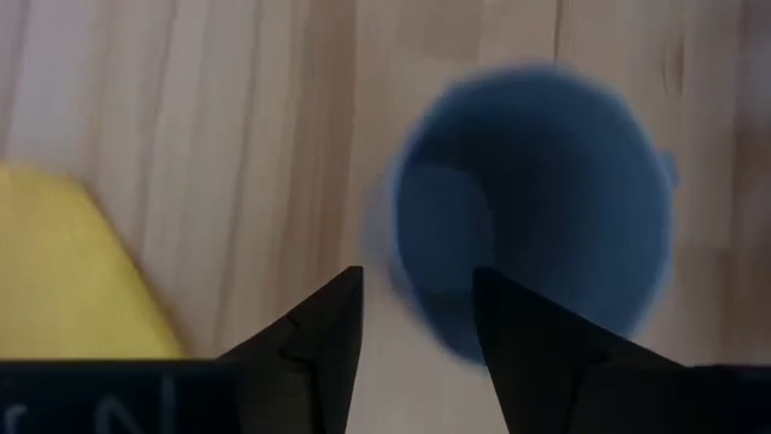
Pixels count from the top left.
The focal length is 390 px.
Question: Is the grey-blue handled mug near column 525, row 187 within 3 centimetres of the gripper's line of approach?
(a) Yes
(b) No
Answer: b

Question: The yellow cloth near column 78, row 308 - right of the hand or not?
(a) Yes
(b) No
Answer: b

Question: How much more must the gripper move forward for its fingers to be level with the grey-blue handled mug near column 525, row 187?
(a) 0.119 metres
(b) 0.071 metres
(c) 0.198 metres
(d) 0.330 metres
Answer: b

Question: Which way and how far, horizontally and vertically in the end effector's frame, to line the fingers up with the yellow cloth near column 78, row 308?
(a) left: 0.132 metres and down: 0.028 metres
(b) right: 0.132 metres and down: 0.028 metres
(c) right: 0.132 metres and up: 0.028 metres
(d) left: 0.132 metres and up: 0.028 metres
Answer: a

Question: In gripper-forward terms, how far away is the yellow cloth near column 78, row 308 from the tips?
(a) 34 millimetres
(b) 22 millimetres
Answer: a

